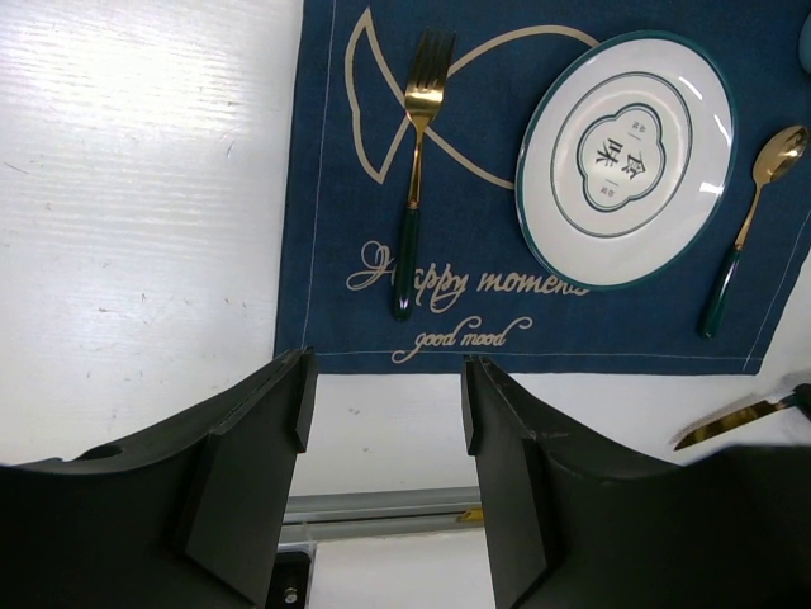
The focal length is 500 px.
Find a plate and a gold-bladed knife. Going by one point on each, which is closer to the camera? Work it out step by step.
Plate: at (629, 145), depth: about 36.1 cm
Gold-bladed knife: at (798, 399), depth: about 51.3 cm
Comparison: 36.1 < 51.3
Closer to the camera: plate
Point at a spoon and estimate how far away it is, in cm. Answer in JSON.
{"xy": [783, 149], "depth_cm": 38.9}
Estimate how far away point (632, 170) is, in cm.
37.0
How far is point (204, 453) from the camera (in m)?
0.08
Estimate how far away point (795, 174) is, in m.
0.41
